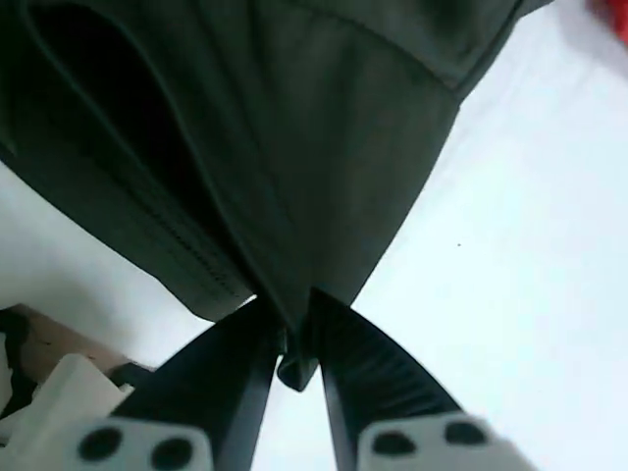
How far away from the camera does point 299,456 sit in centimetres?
20.1

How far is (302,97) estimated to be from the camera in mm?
154

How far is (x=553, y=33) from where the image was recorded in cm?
16.6

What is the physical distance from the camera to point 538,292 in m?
0.200

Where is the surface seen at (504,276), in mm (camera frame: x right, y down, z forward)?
(79, 18, 194)

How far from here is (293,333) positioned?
0.125m

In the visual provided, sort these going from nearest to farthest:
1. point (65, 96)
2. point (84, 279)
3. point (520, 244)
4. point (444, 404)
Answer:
1. point (444, 404)
2. point (65, 96)
3. point (84, 279)
4. point (520, 244)

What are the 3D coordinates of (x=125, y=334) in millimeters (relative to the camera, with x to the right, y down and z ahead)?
(-76, 37, 169)

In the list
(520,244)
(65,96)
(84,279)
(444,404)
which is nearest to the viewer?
(444,404)

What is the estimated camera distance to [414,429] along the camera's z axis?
7.7cm

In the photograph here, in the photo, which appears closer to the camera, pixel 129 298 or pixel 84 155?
pixel 84 155

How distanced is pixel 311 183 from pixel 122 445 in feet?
0.358

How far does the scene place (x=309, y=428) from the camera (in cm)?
19.7

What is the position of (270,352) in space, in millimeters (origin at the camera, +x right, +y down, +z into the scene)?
(-14, 30, 113)

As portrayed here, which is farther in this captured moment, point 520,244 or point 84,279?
point 520,244

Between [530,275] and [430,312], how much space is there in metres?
0.048

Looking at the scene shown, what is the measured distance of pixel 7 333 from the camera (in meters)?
0.160

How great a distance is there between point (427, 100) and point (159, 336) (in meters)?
0.134

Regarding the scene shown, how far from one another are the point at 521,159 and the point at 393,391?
126mm

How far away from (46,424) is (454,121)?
0.530 ft

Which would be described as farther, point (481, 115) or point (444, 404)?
point (481, 115)

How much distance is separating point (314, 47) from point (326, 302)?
3.36 inches

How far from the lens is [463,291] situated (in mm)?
193
